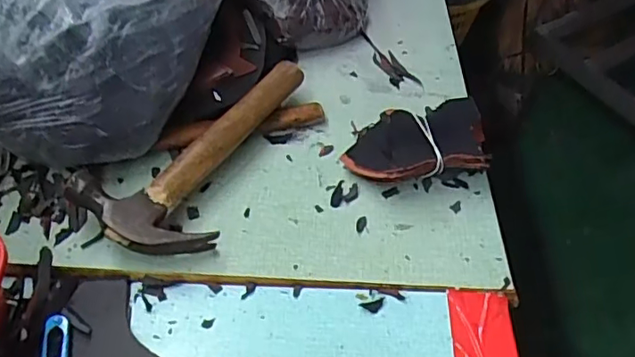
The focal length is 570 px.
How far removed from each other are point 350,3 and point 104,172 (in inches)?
13.54

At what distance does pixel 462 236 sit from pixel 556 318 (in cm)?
112.1

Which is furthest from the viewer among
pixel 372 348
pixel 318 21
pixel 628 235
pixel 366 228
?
pixel 628 235

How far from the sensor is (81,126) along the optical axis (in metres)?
0.48

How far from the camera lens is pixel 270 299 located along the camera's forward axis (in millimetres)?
486

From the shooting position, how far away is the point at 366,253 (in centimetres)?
51.1

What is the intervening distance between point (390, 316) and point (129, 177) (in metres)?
0.28

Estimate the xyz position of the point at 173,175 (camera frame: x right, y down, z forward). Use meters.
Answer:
(-0.127, -0.003, 0.497)

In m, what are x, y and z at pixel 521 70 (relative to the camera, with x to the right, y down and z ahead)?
(0.613, -0.323, 1.701)

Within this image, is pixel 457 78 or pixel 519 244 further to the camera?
pixel 519 244

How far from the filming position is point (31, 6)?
43.4cm

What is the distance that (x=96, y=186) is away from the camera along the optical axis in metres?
0.47

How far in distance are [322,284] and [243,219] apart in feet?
0.32

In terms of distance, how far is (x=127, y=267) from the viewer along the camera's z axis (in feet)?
1.59

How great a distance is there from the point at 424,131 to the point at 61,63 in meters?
0.34

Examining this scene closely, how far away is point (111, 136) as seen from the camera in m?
0.50

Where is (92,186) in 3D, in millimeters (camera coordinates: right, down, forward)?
(-187, 7, 470)

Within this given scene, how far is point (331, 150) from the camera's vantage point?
1.929 ft

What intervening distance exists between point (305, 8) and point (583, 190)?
1.30m

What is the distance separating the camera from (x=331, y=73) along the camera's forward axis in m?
0.65

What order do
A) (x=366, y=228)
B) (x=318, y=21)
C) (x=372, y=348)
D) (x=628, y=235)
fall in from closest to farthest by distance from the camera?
1. (x=372, y=348)
2. (x=366, y=228)
3. (x=318, y=21)
4. (x=628, y=235)

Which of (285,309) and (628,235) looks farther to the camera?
(628,235)

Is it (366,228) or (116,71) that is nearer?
(116,71)
